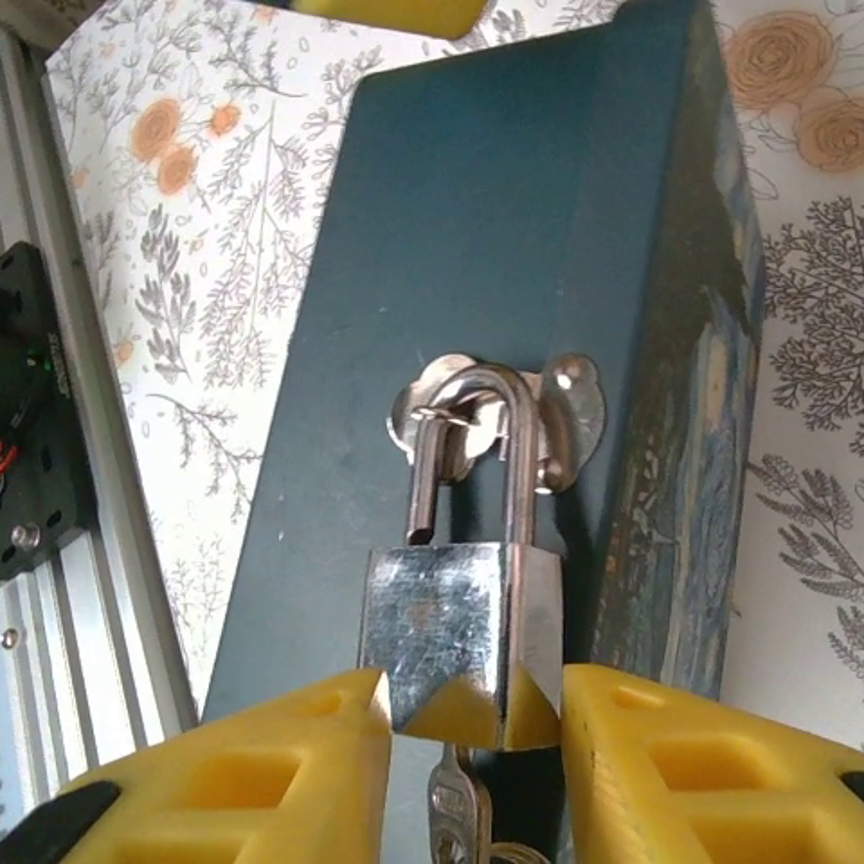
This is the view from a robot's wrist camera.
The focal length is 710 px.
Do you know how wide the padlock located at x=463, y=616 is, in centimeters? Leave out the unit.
2.8
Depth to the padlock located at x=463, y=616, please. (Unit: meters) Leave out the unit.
0.097
